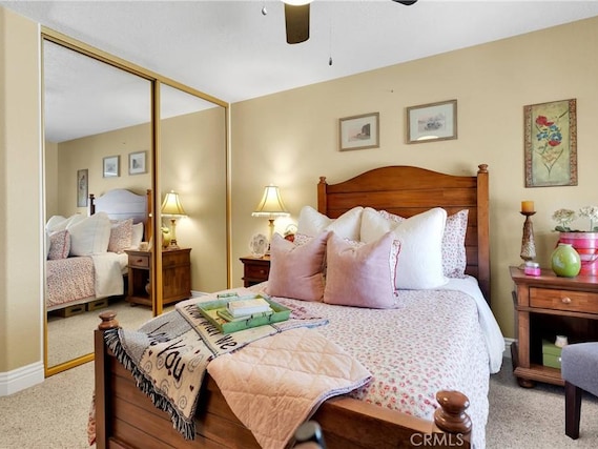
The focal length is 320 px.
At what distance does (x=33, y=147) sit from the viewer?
2.27 meters

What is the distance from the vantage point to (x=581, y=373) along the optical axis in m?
1.62

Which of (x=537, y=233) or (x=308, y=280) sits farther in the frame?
(x=537, y=233)

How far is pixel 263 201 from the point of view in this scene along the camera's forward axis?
3.43 metres

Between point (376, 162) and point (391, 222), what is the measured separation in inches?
32.2

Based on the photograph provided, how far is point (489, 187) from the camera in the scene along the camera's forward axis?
2.61m

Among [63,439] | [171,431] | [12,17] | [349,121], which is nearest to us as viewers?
[171,431]

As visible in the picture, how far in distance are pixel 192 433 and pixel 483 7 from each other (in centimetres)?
293

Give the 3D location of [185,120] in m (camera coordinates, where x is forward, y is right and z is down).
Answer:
(3.55, -1.25, -1.15)

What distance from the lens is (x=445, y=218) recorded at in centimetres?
225

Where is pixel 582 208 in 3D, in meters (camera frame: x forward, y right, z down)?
(2.24, 1.93, -0.11)

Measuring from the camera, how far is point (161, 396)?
1.16 metres

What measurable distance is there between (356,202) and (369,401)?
2.26 m

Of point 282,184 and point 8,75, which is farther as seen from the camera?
point 282,184

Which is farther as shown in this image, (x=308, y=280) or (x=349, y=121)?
(x=349, y=121)

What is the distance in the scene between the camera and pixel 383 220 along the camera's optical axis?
2.41 m

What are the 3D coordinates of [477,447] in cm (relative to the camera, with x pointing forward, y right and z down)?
(95, 52, 65)

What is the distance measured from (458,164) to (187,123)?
278 centimetres

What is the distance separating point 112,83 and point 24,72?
736 millimetres

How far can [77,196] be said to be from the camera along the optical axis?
263 cm

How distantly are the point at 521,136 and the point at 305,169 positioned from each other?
1.90m

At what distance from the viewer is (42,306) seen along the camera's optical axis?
7.59 feet

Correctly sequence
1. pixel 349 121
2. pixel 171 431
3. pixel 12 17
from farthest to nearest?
pixel 349 121 → pixel 12 17 → pixel 171 431
